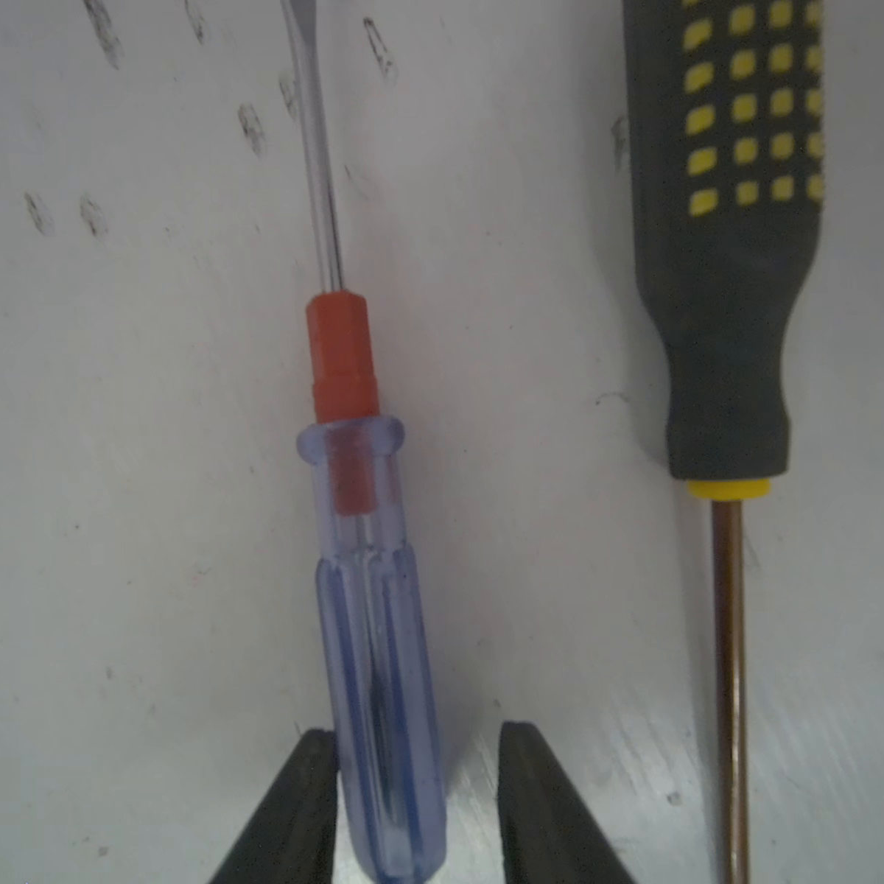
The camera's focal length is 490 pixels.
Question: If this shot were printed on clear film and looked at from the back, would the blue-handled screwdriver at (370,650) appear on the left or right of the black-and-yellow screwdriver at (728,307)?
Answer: Right

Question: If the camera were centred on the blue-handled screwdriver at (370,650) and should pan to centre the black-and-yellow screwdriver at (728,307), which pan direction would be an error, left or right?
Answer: Left

